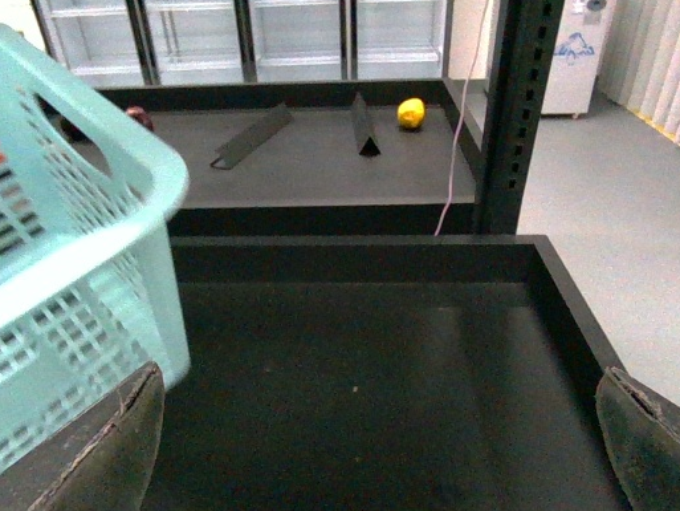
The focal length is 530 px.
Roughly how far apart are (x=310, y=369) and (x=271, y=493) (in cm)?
17.3

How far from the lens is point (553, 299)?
0.690m

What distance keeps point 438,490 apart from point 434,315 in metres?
0.275

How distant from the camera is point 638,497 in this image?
8.7 cm

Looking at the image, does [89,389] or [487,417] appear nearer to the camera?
[89,389]

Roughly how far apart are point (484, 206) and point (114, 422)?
76.5cm

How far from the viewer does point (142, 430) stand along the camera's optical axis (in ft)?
0.285

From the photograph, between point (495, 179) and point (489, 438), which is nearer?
point (489, 438)

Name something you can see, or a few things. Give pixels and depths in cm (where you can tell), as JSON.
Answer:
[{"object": "basket", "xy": [33, 275]}, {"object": "black post", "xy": [529, 74], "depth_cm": 66.5}]

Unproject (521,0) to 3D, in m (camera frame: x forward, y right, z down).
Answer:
(0.638, 0.218, -0.306)

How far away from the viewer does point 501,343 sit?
27.41 inches

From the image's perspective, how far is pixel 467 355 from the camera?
2.227 feet

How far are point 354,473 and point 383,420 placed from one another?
76 millimetres

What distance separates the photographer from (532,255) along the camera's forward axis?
771 millimetres

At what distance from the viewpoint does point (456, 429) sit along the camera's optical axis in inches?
22.79

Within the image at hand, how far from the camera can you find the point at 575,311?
637mm

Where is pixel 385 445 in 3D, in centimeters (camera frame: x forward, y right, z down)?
(56.4, 4.8, 20.4)

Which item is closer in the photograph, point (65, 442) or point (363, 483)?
point (65, 442)
